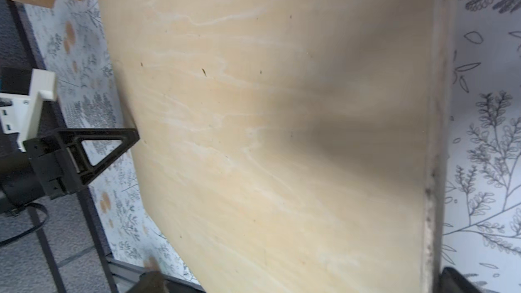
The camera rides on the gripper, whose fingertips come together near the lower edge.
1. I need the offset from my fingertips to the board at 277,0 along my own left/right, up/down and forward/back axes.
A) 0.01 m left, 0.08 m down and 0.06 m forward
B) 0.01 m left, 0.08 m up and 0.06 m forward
B
